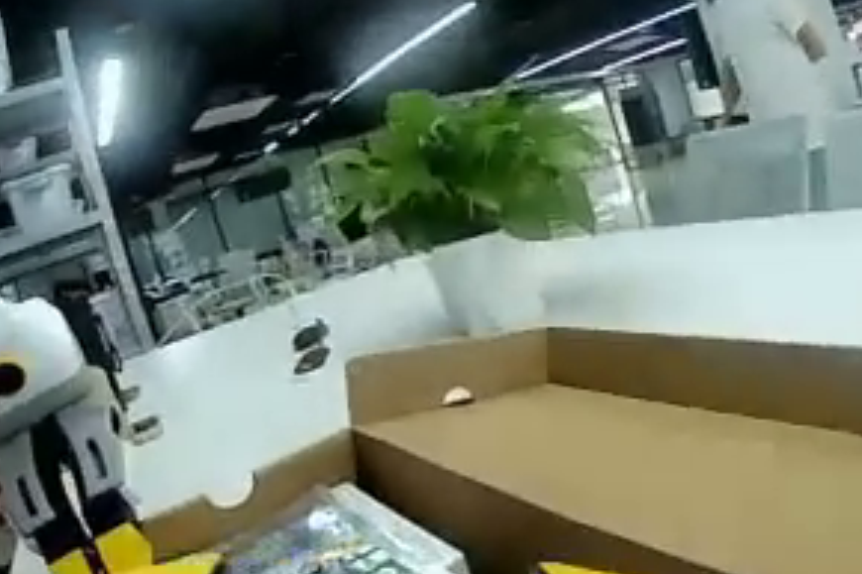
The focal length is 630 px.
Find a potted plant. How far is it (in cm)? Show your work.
Pixel: (474, 176)
Endpoints: (422, 251), (557, 105)
Apparent size = sqrt((557 - 422)**2 + (251 - 105)**2) = 199 px
True size ~ 25.3 cm
Distance from the camera = focal length * true size / apparent size = 630 * 25.3 / 199 = 80.1 cm
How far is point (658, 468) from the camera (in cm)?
22.0
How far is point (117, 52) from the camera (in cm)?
370.7
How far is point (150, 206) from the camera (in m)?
5.271
